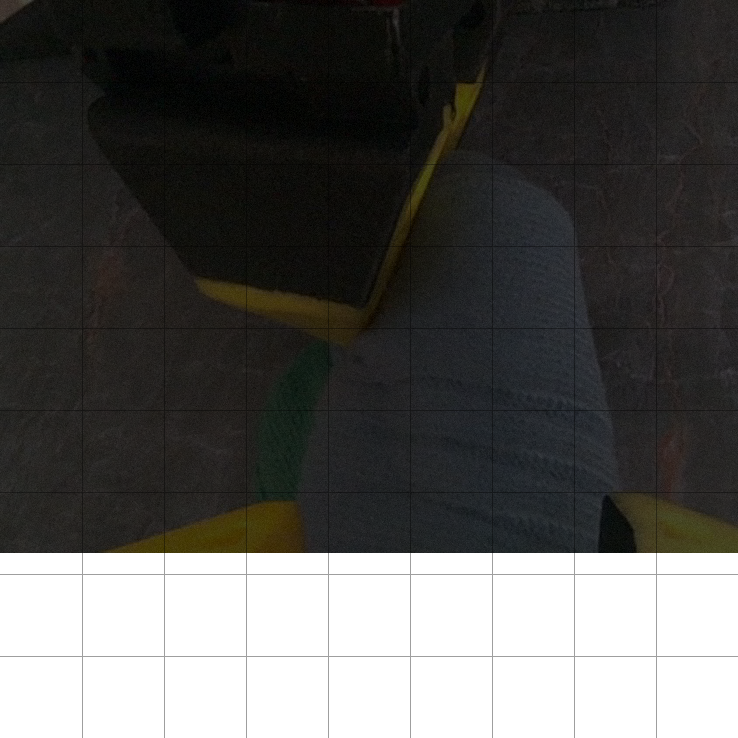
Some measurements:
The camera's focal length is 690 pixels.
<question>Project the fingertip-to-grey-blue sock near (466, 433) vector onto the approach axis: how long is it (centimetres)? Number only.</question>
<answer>2.5</answer>
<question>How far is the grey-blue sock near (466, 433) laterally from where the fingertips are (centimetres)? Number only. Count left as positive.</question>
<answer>-0.3</answer>
